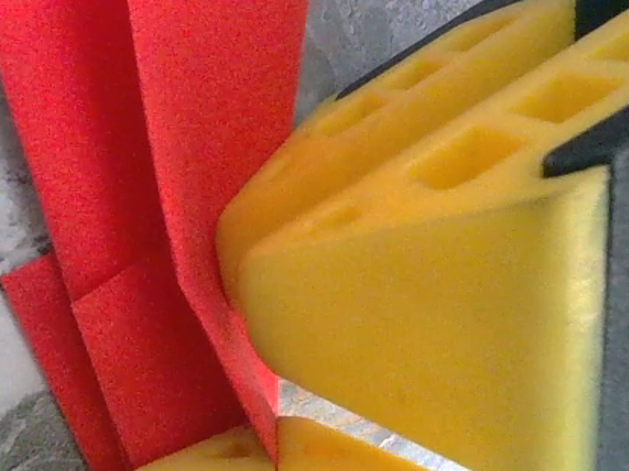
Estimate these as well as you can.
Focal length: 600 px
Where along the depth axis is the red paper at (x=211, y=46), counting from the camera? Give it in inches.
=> Roughly 3.2 inches.
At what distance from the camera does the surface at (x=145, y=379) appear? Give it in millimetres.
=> About 77 millimetres.
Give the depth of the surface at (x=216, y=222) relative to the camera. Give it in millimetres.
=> Approximately 81 millimetres.
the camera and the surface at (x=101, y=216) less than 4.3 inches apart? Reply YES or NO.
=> YES.
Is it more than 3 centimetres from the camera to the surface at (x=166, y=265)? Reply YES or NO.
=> YES.
